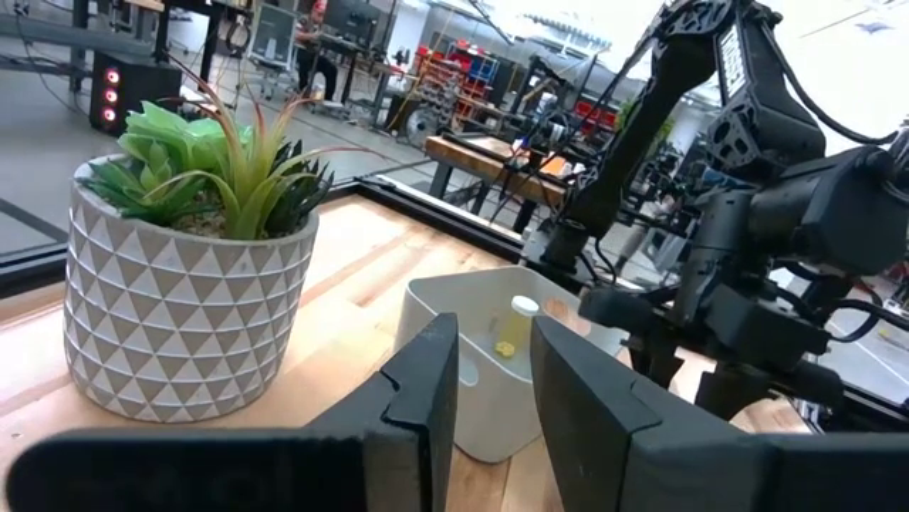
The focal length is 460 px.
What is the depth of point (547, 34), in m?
3.912
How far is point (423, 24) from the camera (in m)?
4.098
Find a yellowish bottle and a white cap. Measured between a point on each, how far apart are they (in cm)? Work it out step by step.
Yellowish bottle: pixel (513, 342), depth ≈ 46.1 cm
White cap: pixel (526, 306), depth ≈ 44.8 cm
Gap in the image plane ≈ 3.8 cm
Depth gap = 46.1 − 44.8 = 1.3 cm
Distance = √(gap in the image plane² + depth gap²) = √(3.8² + 1.3²) = 4.0 cm
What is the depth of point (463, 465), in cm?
32.2
